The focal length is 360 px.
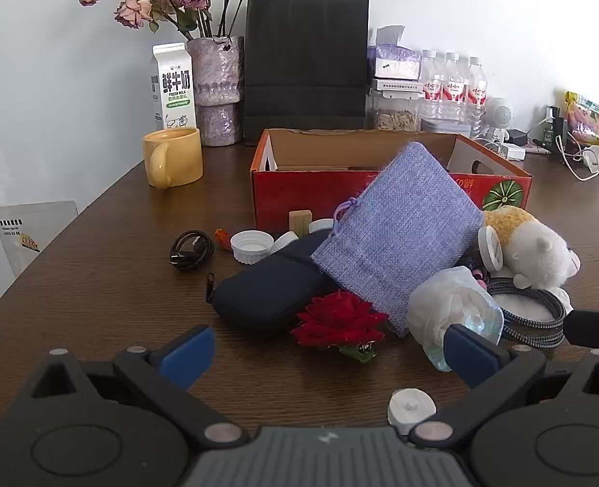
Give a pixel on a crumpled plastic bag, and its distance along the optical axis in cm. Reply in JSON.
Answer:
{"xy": [448, 308], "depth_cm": 19.6}

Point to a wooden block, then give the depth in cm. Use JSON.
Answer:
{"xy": [299, 222], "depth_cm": 36.1}

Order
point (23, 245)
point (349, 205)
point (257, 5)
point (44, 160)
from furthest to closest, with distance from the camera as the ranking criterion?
point (23, 245) → point (44, 160) → point (257, 5) → point (349, 205)

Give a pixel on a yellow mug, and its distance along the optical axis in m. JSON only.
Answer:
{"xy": [173, 158], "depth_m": 0.507}

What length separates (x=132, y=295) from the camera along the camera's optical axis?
29.7 centimetres

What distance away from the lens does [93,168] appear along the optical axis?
87.8 centimetres

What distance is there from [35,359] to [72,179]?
33.57 inches

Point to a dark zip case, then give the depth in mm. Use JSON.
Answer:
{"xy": [265, 293], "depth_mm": 252}

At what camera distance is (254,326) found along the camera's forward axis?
233mm

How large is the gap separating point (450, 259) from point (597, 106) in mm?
993

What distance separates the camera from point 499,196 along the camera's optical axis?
1.209 ft

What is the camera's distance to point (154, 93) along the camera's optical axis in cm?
65.5

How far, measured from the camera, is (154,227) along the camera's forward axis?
0.412m

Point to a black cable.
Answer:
(192,250)

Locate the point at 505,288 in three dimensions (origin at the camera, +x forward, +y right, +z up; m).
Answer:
(0.264, 0.171, -0.038)

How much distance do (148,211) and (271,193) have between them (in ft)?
0.652

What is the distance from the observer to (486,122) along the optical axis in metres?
0.784

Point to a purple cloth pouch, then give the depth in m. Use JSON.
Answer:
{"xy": [400, 235], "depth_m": 0.263}

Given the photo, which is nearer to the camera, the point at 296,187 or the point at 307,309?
the point at 307,309

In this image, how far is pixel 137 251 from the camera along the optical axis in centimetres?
36.3

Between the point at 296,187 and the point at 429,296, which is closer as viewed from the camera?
the point at 429,296

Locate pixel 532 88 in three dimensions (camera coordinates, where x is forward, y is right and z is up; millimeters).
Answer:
(763, 625, 424)

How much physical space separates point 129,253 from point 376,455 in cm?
36.7
